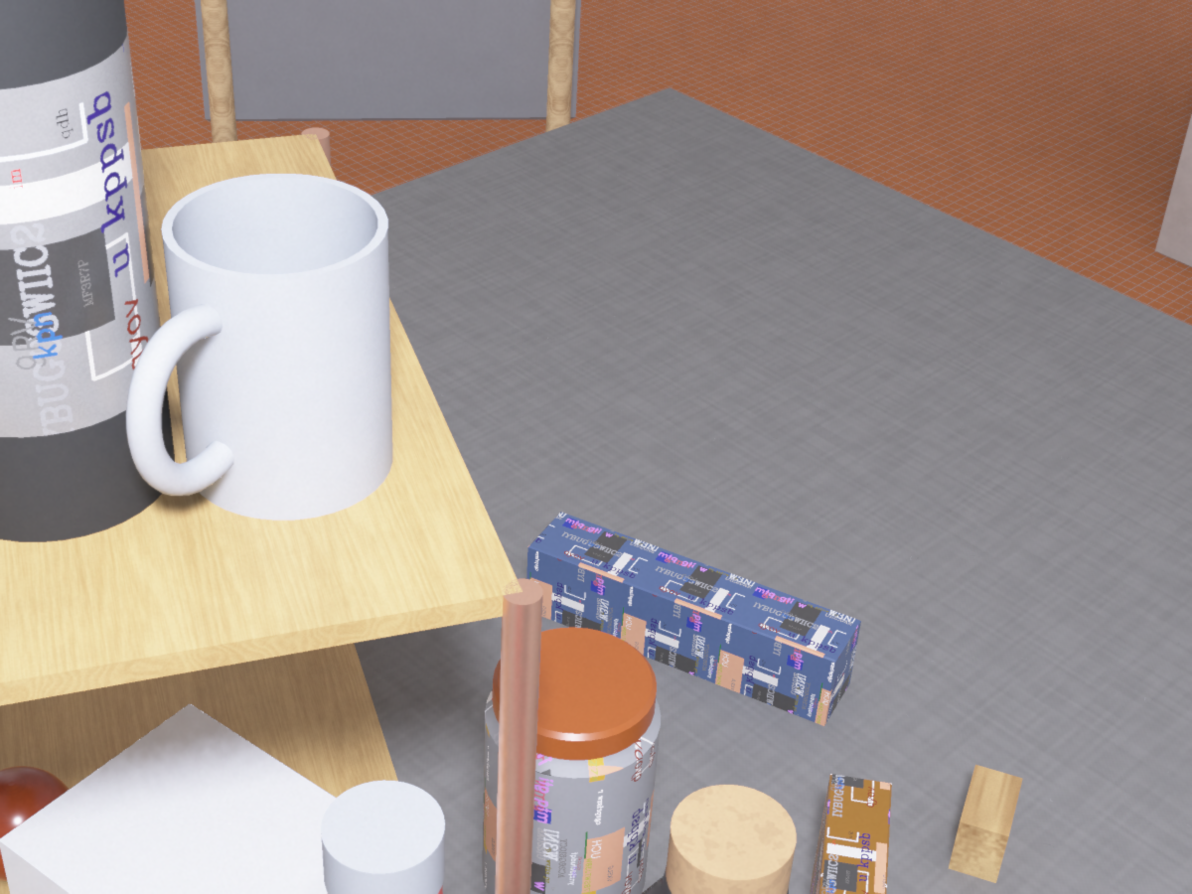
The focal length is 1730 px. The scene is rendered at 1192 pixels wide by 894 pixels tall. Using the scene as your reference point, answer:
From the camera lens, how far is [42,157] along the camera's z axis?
18.48 inches

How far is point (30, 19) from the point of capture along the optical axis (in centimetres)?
44.8

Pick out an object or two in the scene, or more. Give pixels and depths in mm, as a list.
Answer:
- mug (271, 349): 517 mm
- block (985, 823): 795 mm

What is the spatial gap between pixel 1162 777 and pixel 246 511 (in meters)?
0.526

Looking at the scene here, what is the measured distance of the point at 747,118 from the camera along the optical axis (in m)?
3.592

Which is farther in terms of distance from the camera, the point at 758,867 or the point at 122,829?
the point at 122,829

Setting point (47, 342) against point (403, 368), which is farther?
point (403, 368)

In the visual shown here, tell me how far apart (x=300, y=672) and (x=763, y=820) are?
0.509m

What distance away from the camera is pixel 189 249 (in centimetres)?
54.7

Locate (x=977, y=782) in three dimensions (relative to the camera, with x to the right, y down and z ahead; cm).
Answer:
(18.0, 15.8, 81.6)

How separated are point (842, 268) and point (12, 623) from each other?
0.868 m

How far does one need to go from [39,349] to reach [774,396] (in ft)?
2.272

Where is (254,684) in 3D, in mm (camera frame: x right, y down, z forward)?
(-173, 121, 879)

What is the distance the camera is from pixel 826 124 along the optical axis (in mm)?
3588

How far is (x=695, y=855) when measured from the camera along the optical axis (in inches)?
15.99

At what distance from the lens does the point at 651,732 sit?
0.726 m

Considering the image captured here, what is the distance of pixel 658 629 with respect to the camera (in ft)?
2.976

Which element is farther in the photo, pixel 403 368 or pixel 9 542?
pixel 403 368
